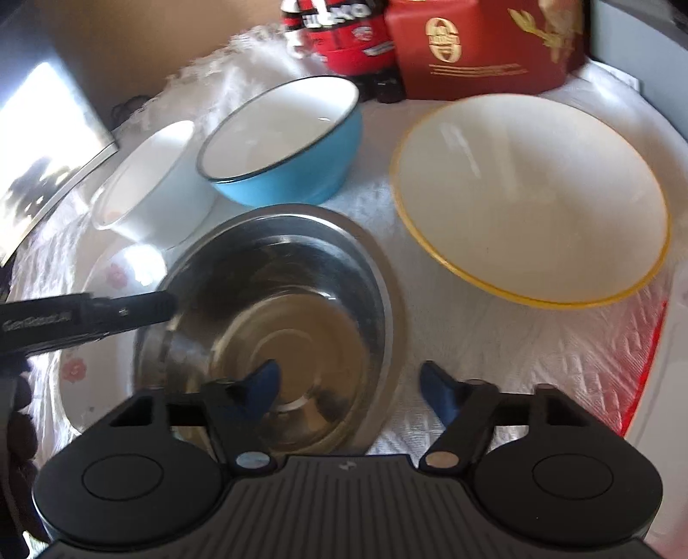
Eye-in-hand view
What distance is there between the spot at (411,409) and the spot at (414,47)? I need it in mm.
about 305mm
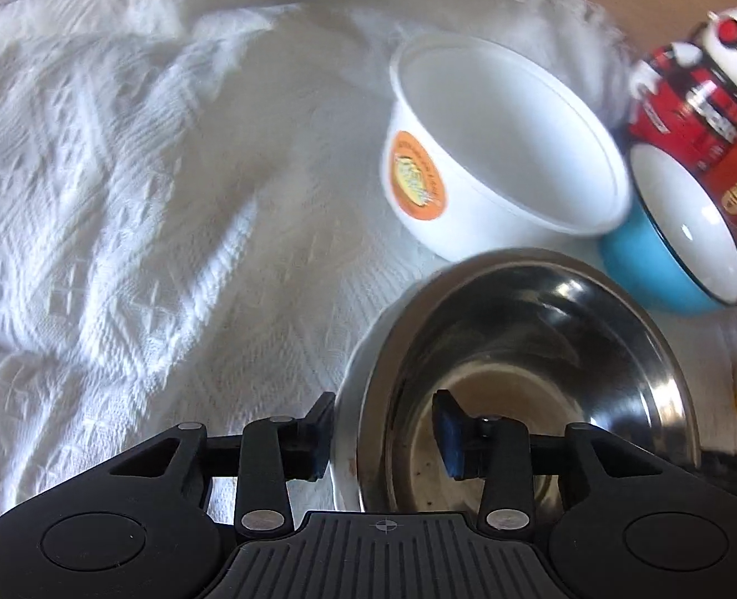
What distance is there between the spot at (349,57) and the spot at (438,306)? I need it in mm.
about 192mm
